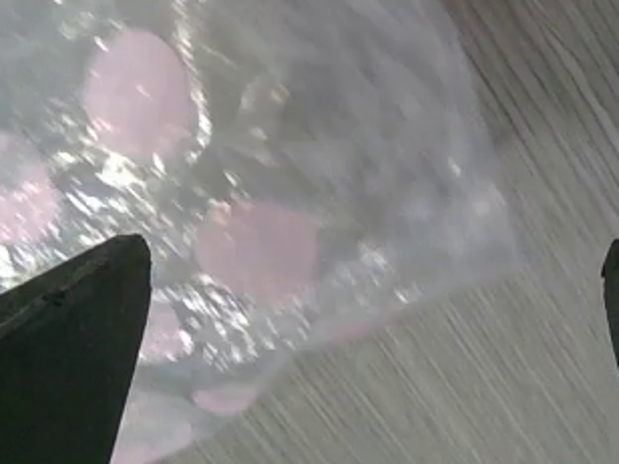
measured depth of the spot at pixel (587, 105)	18.7 cm
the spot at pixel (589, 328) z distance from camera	21.8 cm
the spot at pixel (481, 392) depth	23.7 cm
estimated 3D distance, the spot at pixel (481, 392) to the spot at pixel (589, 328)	3.9 cm
